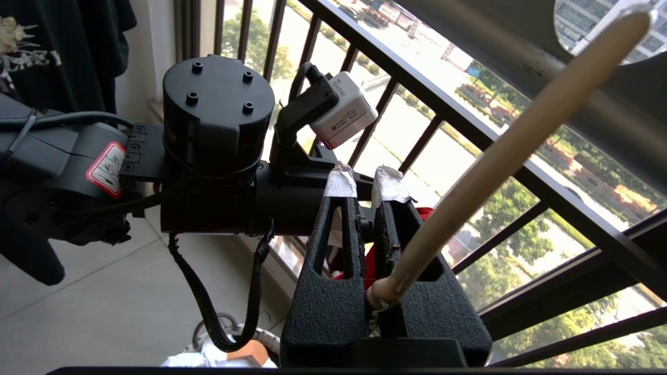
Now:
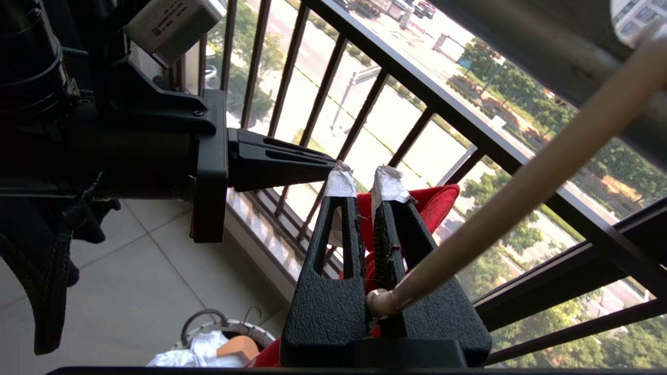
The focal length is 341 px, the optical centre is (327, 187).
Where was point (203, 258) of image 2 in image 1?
[214, 262]
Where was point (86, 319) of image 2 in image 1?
[100, 321]
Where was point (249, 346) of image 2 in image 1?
[259, 350]
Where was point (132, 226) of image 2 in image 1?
[146, 231]
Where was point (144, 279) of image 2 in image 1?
[156, 283]
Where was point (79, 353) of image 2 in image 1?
[92, 355]
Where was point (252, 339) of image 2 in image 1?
[262, 344]
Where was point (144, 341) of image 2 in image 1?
[156, 344]
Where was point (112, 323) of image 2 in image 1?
[125, 326]
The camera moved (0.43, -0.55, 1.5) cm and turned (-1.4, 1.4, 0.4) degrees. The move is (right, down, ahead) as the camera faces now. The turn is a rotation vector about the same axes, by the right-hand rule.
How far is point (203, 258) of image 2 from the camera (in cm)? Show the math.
In image 1: (214, 262)
Lens distortion: small
Without the rotation = (214, 262) rotated by (1.4, -1.4, -0.4) degrees = (206, 255)
Shift in x = 206 - 203 = 3 px, too small to triangulate
Estimated depth ≈ 114.4 cm
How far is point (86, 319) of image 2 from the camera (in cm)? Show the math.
In image 1: (100, 321)
Lens distortion: small
Without the rotation = (100, 321) rotated by (1.4, -1.4, -0.4) degrees = (91, 315)
Shift in x = 91 - 86 = 5 px, too small to triangulate
Estimated depth ≈ 102.6 cm
